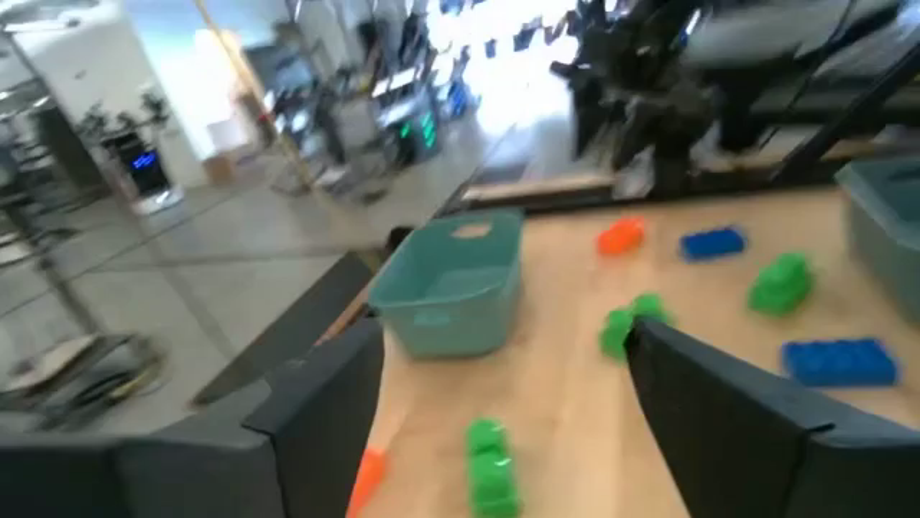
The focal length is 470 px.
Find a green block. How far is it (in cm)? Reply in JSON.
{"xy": [784, 282], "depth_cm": 41.1}
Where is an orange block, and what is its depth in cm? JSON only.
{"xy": [621, 238], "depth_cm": 58.9}
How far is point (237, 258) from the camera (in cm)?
380.8
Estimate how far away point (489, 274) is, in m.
0.611
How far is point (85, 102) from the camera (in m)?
4.845
